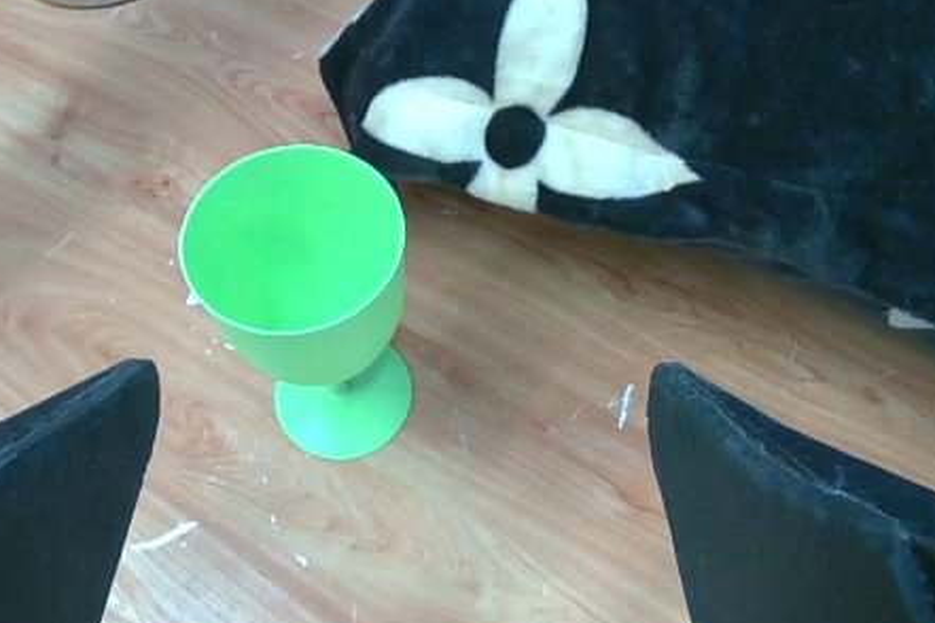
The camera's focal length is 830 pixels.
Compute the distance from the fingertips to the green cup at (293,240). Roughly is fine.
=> 8 in
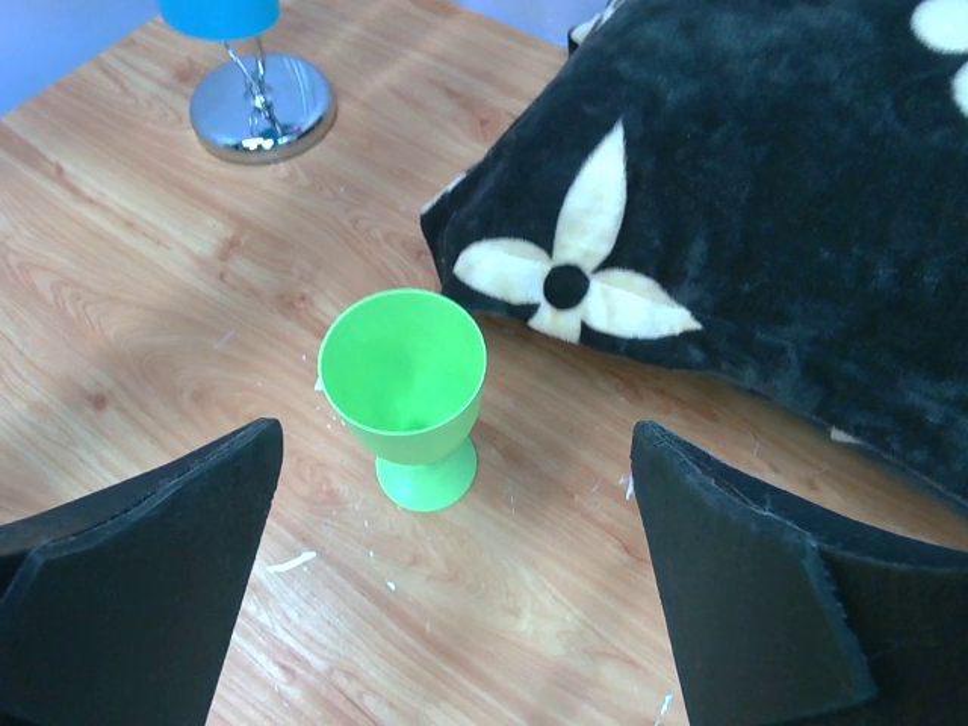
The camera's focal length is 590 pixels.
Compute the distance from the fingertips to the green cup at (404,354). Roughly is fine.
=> 8 in
